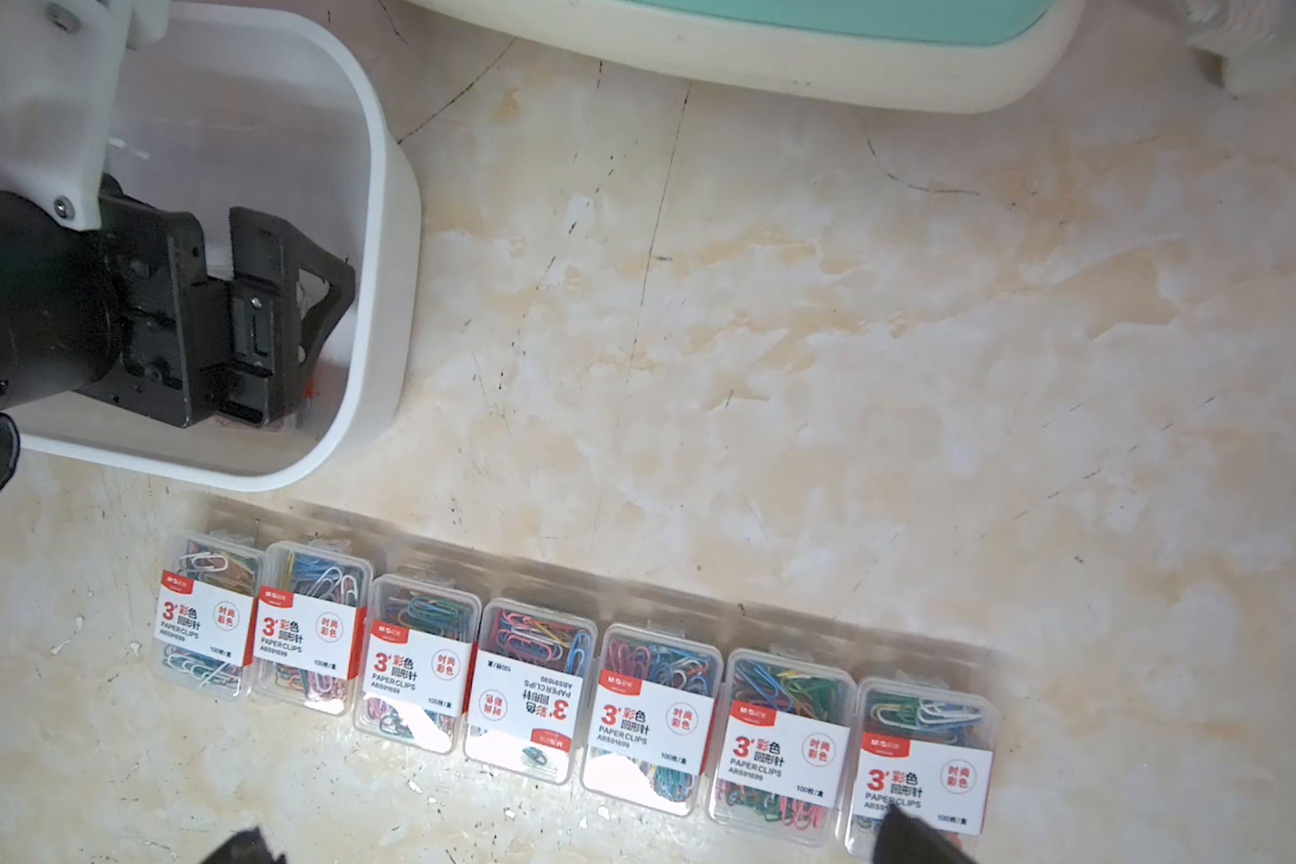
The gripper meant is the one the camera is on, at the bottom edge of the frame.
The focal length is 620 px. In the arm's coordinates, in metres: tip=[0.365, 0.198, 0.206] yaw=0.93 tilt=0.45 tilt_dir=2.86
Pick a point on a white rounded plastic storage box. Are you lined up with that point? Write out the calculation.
White rounded plastic storage box: at (248, 117)
Going straight down, the gripper lands at: (651, 609)
Offset right in the image ≈ -0.188 m
Offset up in the image ≈ 0.212 m
Image right, in the arm's axes = (cos(yaw), sin(yaw)) = (cos(0.93), sin(0.93)) = (0.598, 0.802)
Image up, in the arm's axes = (-sin(yaw), cos(yaw)) = (-0.802, 0.598)
Move = offset right · image right + offset up · image up = -0.188 · (0.598, 0.802) + 0.212 · (-0.802, 0.598) = (-0.282, -0.024) m
Goal = tip + move = (0.365, 0.198) + (-0.282, -0.024) = (0.083, 0.174) m
Length of the move = √((-0.282)² + (-0.024)²) = 0.283 m
Lined up (within 0.02 m)? 0.283 ≥ 0.02, so no
